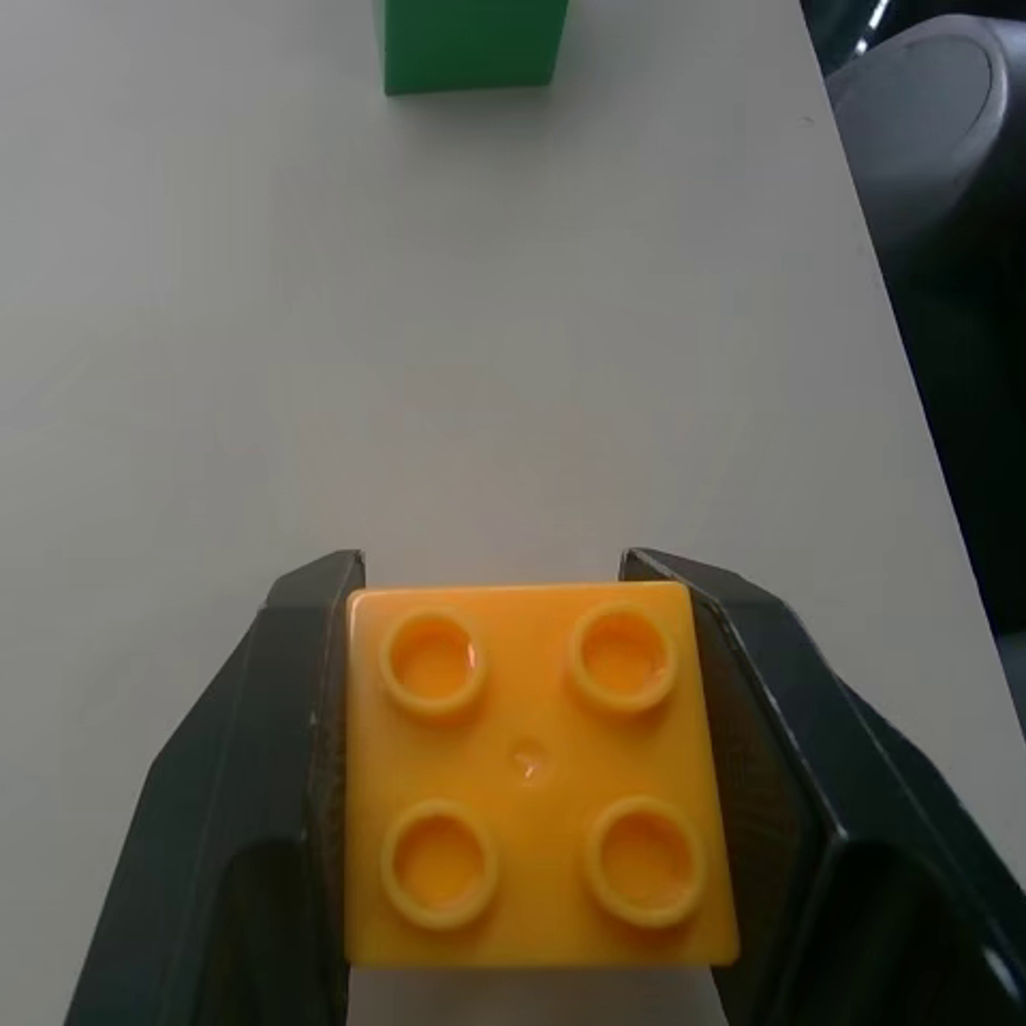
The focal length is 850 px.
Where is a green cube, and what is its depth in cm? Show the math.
Location: (439, 43)
Opposite edges: (381, 47), (556, 47)
Apparent span = 556 - 381 = 175 px
Real span: about 3.0 cm
Distance from the camera = focal length * real span / apparent span = 850 * 3.0 / 175 = 14.6 cm
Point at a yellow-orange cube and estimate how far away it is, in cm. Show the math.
Location: (535, 821)
Opposite edges: (536, 586), (542, 964)
Apparent span = sqrt((542 - 536)^2 + (964 - 586)^2) = 378 px
Real span: about 3.2 cm
Distance from the camera = focal length * real span / apparent span = 850 * 3.2 / 378 = 7.2 cm
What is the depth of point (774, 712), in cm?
6.6
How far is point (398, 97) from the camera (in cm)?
14.9
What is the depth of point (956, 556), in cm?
11.3
